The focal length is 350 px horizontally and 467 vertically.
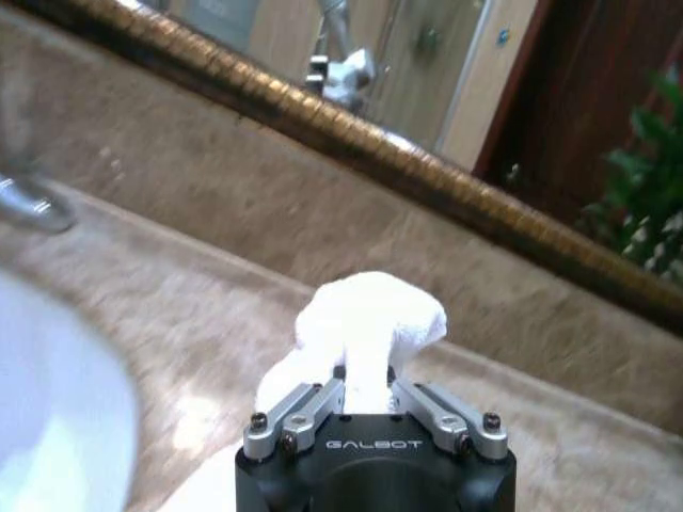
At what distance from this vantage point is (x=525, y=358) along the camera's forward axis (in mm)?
335

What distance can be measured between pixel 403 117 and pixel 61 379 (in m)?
2.12

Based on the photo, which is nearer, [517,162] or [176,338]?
[176,338]

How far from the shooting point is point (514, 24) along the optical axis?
1.34 meters

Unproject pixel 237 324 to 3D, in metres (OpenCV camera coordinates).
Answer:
(-0.073, 0.035, 0.232)

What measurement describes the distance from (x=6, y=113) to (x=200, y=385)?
23.7 centimetres

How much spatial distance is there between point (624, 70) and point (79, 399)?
1190 millimetres

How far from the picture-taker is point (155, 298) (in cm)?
22.1

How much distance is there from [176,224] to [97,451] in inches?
6.92

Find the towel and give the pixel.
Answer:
(368, 320)

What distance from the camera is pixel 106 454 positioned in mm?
136

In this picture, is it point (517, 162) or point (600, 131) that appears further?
point (517, 162)

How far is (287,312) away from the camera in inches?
10.52

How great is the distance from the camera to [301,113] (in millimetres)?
274

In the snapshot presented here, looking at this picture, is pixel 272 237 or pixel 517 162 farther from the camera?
pixel 517 162

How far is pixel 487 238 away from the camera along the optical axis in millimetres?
306

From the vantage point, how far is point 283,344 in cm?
24.0

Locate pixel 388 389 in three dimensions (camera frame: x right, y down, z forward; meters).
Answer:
(0.021, 0.047, 0.159)
